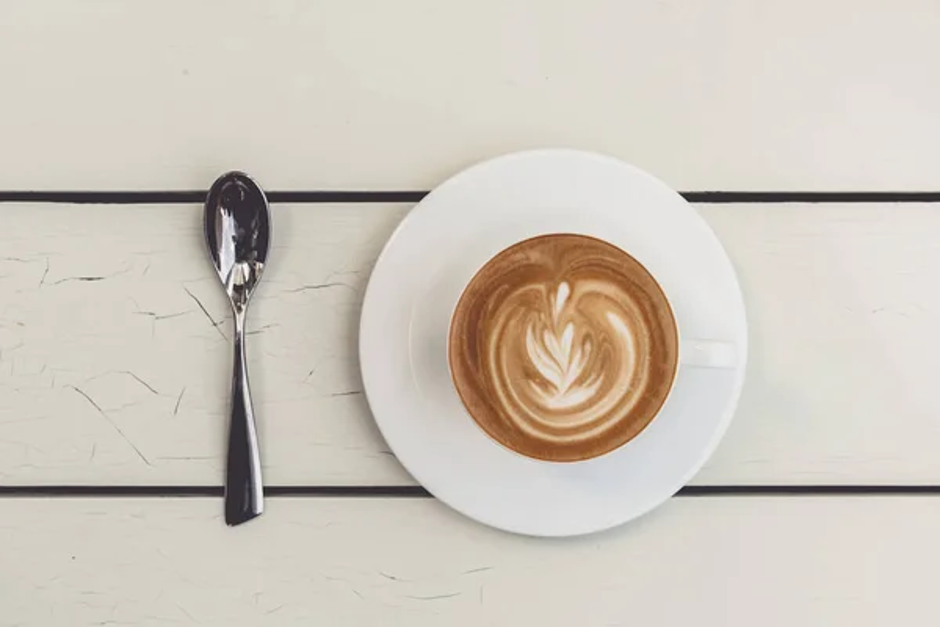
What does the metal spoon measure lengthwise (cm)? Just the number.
14.1

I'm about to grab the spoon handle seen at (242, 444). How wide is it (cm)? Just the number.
1.2

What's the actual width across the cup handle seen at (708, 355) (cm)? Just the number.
1.0

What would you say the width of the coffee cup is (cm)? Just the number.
8.6

